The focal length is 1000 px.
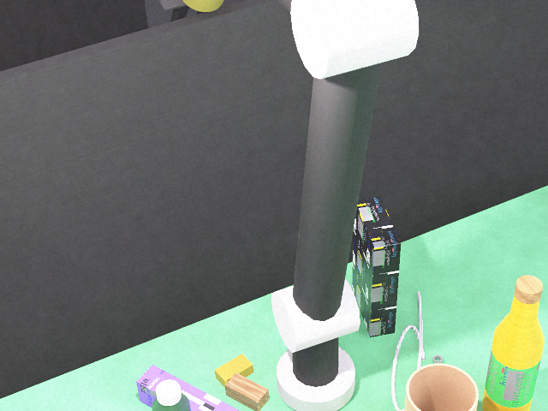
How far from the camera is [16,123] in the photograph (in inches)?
53.30

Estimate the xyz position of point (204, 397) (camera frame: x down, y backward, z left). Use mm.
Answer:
(248, -1282, 90)

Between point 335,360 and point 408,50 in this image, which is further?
point 335,360

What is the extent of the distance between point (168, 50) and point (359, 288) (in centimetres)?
43.4

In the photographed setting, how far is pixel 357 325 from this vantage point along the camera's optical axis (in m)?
1.235

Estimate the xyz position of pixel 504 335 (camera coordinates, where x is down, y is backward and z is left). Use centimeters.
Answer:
(15.5, -119.9, -27.5)

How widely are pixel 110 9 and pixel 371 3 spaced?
127.4 centimetres

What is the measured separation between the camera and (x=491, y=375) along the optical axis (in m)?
1.251

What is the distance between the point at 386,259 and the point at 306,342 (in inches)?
6.75

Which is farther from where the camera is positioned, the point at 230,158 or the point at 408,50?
the point at 230,158

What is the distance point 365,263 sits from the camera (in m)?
1.358

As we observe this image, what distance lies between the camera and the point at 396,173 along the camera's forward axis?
5.843 ft

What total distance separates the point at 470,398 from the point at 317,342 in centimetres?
20.0

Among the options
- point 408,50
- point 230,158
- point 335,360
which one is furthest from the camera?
point 230,158

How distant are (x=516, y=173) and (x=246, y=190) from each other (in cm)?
60.4

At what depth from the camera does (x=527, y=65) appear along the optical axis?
177.2cm

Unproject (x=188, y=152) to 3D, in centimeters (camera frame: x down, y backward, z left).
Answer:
(-8.1, -152.8, 13.1)

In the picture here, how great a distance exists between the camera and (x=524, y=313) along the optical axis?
3.832 ft

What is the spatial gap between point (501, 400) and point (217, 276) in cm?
61.6

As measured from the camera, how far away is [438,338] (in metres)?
1.401

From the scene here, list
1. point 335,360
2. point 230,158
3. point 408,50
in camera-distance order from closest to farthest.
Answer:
point 408,50 → point 335,360 → point 230,158

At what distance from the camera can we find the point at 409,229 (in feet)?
6.215
